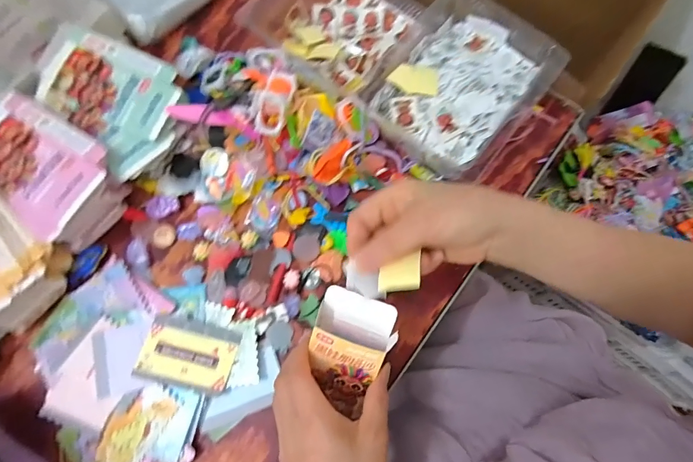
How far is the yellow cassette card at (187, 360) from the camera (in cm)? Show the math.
Edges: (144, 342), (233, 365)
Actual span ≈ 9.2 cm
Span in pixels = √((233 − 144)² + (365 − 342)²) = 92 px
Focal length ≈ 360 px
Distance from the camera = focal length × actual span ÷ span in pixels = 360 × 9.2 ÷ 92 = 36.0 cm
